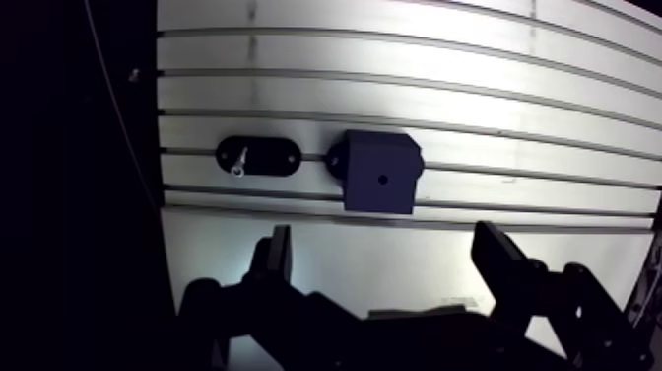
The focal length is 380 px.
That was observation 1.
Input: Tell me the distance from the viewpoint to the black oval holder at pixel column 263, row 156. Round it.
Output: 44 centimeters
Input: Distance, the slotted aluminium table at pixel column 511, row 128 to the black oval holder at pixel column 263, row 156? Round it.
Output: 31 centimeters
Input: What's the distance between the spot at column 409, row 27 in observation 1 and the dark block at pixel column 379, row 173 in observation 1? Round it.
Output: 18 centimeters
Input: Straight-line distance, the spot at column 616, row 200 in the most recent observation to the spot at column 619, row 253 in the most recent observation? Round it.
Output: 9 centimeters
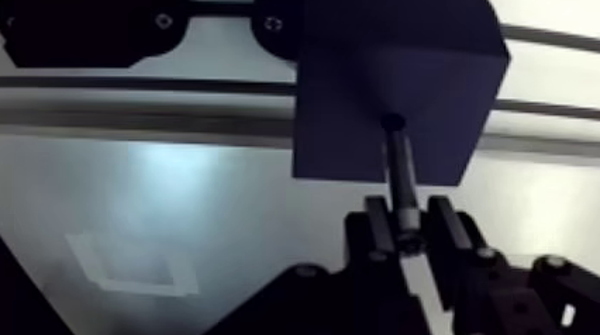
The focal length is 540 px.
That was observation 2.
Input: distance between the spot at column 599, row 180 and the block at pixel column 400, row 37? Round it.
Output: 22 centimeters
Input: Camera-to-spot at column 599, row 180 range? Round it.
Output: 32 centimeters
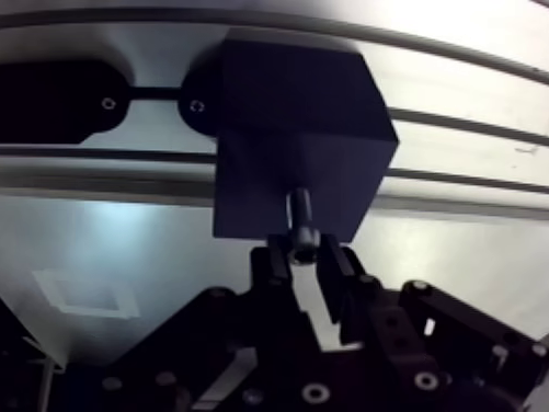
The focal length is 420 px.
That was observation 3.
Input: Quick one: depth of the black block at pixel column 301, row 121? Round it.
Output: 17 centimeters
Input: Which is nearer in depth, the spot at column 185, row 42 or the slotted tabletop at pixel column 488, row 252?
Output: the spot at column 185, row 42
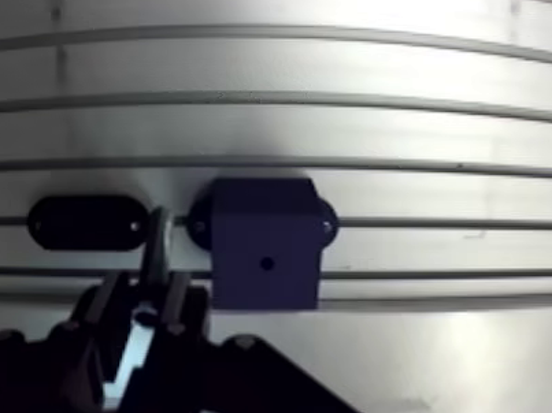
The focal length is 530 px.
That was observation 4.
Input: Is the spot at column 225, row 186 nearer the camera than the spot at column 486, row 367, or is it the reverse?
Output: the spot at column 225, row 186
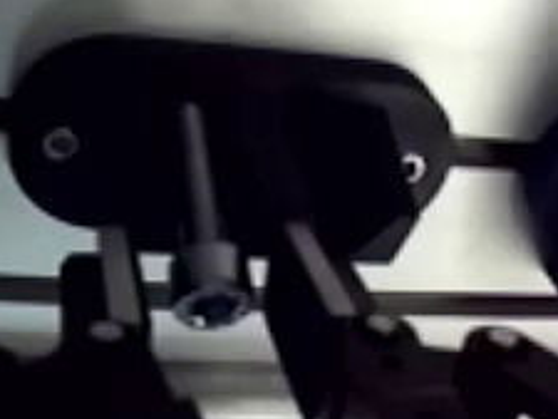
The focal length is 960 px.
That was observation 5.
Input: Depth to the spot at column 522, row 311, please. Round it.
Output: 29 centimeters
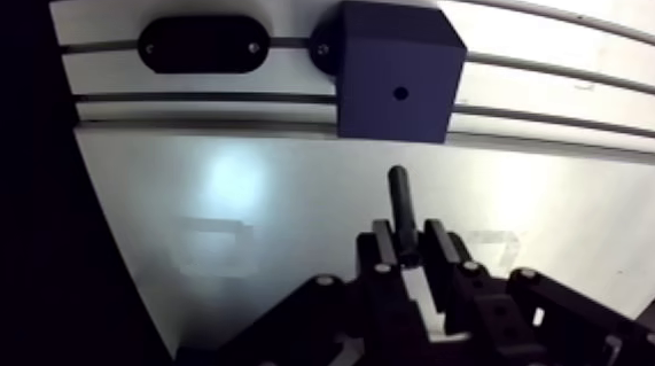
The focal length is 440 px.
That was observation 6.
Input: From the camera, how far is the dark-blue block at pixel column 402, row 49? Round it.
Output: 25 centimeters
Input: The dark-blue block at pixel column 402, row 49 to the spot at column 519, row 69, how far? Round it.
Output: 14 centimeters
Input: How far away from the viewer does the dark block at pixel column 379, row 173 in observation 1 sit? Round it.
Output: 39 centimeters
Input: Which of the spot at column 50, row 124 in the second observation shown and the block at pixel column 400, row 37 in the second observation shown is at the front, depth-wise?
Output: the block at pixel column 400, row 37 in the second observation shown
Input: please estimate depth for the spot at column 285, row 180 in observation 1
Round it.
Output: 47 centimeters
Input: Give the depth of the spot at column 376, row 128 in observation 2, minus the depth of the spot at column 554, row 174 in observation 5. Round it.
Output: -3 centimeters
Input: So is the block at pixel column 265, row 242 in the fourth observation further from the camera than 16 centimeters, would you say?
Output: yes
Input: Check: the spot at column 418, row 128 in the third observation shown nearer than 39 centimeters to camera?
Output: yes
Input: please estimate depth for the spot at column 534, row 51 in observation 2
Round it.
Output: 26 centimeters
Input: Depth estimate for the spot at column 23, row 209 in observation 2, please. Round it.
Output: 36 centimeters
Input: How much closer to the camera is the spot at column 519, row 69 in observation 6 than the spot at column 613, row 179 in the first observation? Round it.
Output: 11 centimeters
